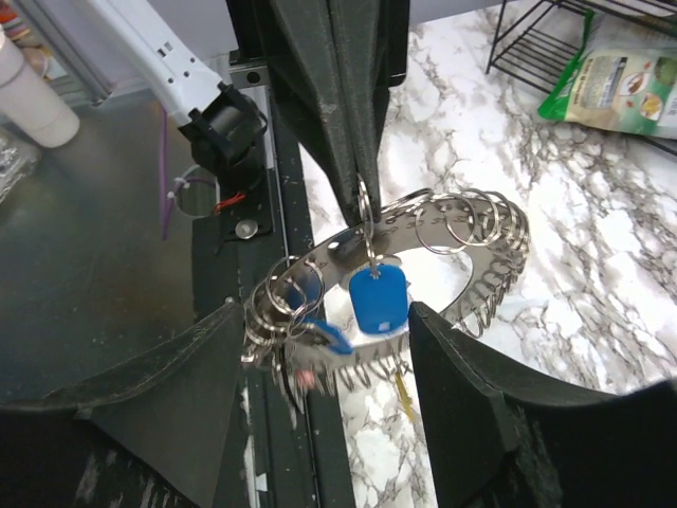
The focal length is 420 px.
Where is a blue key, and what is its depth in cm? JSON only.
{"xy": [379, 298], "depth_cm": 15.3}
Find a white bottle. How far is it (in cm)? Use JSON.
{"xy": [32, 105], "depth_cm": 61.8}
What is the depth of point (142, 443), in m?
0.07
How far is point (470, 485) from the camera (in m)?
0.08
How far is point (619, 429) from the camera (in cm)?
4.0
